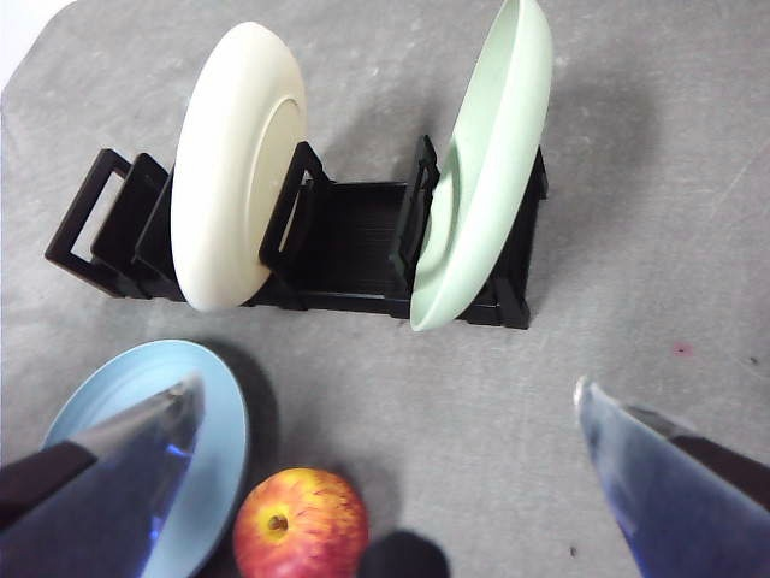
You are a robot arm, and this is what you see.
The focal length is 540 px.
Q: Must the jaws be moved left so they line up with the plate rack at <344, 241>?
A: Yes
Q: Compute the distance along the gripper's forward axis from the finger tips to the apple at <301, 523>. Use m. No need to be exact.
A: It's 0.11m.
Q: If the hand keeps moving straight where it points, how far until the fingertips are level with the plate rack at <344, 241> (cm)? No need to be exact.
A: 32cm or so.
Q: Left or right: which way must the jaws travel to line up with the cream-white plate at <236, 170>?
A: I'd say left.
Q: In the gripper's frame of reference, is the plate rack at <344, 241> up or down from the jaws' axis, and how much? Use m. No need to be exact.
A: Go 0.06m down.
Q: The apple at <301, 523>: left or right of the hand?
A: It's left for the apple at <301, 523>.
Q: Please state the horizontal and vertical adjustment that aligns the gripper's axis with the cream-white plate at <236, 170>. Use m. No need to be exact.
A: It's 0.09m left and 0.02m up.
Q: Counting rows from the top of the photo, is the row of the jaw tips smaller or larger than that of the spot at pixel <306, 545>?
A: The row number is smaller for the jaw tips.
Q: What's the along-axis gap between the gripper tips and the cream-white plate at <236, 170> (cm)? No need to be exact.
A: Still 20cm.
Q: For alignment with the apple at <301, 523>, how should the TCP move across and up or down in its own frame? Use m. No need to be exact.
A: Shift 0.05m left and 0.15m down.
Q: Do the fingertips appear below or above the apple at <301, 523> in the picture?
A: In the picture, the fingertips are above the apple at <301, 523>.
